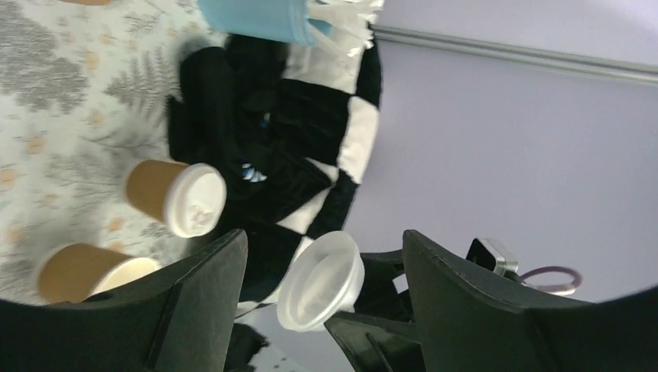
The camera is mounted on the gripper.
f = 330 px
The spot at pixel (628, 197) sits 0.729 m from the camera.
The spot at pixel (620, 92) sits 0.754 m from the camera.
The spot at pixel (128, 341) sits 0.061 m from the camera.
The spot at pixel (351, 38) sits 0.468 m from the camera.
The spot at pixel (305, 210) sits 0.595 m from the camera.
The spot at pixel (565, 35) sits 0.758 m from the camera.
